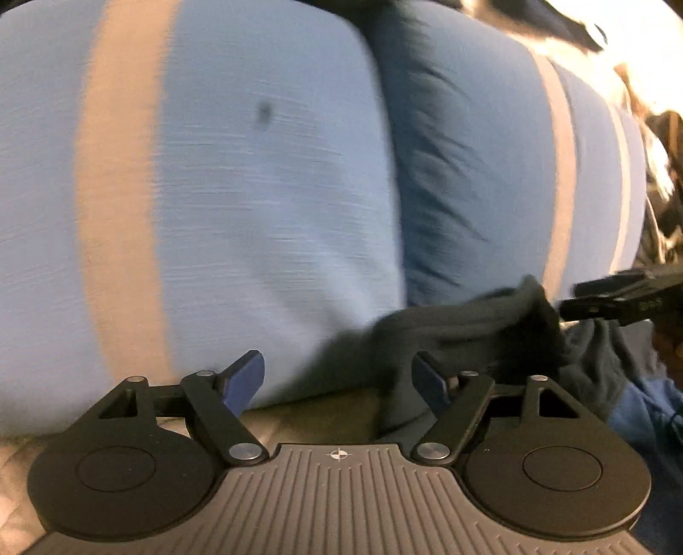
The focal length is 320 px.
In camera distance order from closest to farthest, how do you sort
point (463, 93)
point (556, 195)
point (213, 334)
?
point (213, 334) < point (463, 93) < point (556, 195)

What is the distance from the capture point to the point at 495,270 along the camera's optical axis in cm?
31.2

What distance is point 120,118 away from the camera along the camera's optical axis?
0.430ft

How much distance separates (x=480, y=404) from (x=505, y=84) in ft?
1.109

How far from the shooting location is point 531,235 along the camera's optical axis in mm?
319

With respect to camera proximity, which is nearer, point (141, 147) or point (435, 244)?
point (141, 147)

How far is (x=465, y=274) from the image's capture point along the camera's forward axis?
0.298m

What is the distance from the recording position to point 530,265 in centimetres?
33.6

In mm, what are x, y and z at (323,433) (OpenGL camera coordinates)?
(-10, -102, -202)

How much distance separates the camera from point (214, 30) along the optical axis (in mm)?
147

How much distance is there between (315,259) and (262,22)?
0.184 m

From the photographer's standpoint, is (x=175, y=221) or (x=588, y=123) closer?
(x=175, y=221)

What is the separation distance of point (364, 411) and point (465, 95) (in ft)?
0.956

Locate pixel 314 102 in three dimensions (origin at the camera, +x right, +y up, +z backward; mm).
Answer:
(-17, 130, -196)

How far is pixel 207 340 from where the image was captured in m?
0.201

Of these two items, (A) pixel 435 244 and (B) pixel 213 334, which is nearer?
(B) pixel 213 334

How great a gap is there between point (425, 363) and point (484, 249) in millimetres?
222

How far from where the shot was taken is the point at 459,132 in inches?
9.84

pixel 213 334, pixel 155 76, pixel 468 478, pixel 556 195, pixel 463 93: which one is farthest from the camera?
pixel 556 195

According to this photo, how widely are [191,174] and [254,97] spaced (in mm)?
65

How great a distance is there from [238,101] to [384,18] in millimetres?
188

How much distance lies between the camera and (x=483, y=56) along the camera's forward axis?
243 mm

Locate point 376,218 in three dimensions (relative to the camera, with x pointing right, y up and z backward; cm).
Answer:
(2.9, 5.3, -24.2)
